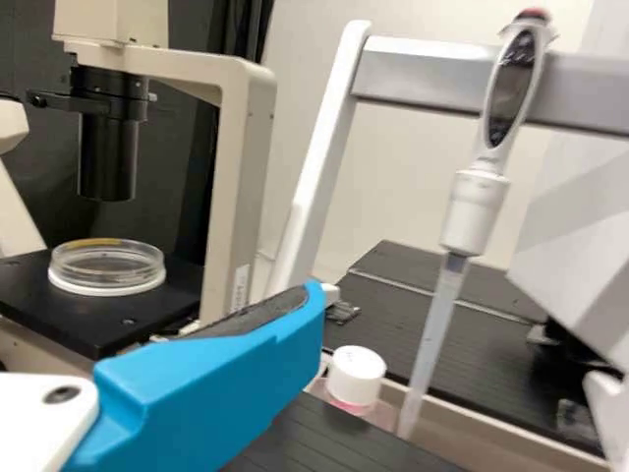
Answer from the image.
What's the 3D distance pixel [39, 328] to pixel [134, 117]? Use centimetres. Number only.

18.7

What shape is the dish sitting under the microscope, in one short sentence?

It is round and shallow.

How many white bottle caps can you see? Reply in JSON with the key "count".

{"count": 1}

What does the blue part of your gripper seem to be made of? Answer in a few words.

Probably plastic

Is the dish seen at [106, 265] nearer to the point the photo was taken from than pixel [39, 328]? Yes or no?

no

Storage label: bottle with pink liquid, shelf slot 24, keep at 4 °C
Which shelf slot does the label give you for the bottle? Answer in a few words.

Shelf slot 24

